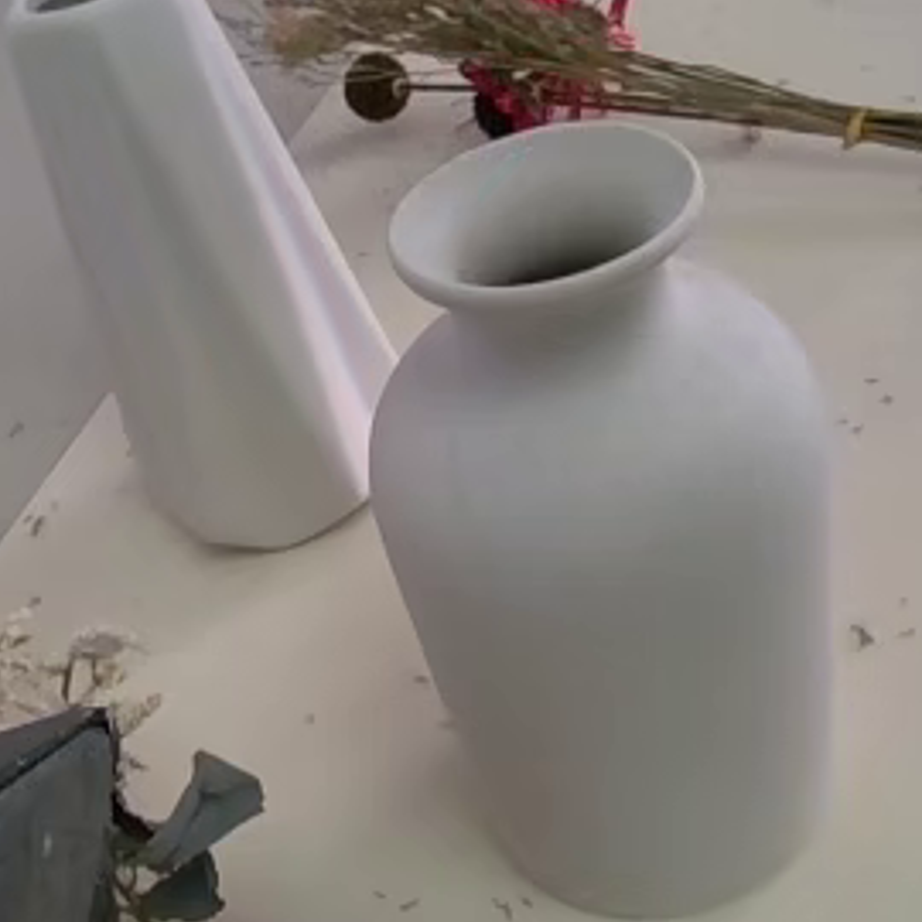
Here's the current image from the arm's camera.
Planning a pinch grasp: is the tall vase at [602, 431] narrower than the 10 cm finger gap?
yes
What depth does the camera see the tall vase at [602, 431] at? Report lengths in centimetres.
I'd estimate 20 cm.
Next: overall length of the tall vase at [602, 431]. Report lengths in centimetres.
Somewhere around 14 cm.
